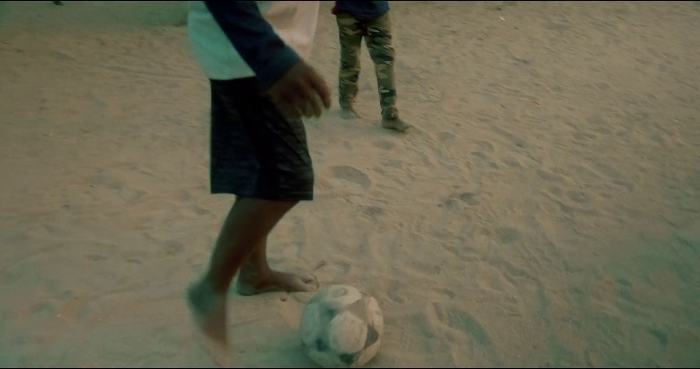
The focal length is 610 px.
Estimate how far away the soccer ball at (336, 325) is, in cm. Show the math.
Endpoints: (299, 325), (384, 325)
Physical span ≈ 27.1 cm
Span in pixels = 384 - 299 = 85 px
Distance from the camera = focal length * physical span / span in pixels = 610 * 27.1 / 85 = 194.5 cm
